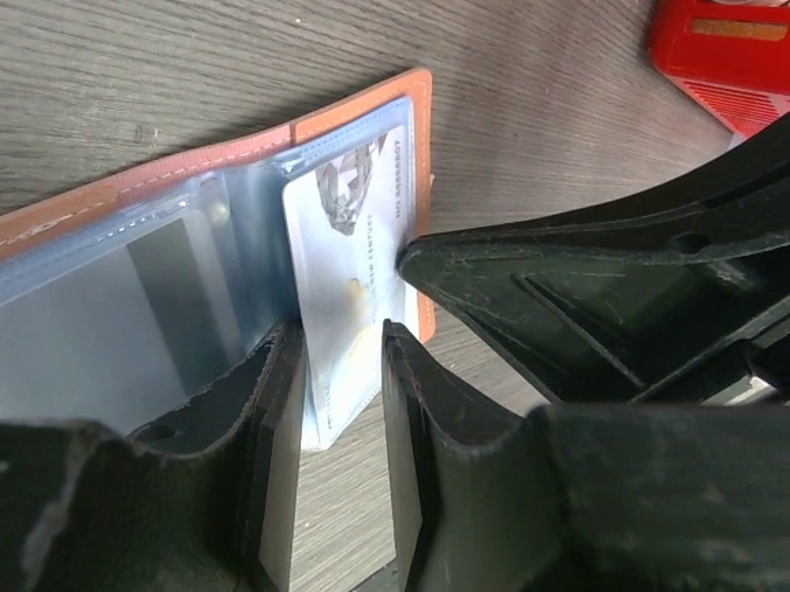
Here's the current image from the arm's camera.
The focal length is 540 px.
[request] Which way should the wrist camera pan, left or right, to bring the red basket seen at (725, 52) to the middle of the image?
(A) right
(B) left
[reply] (A)
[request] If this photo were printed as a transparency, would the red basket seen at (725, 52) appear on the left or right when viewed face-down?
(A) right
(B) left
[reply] (B)
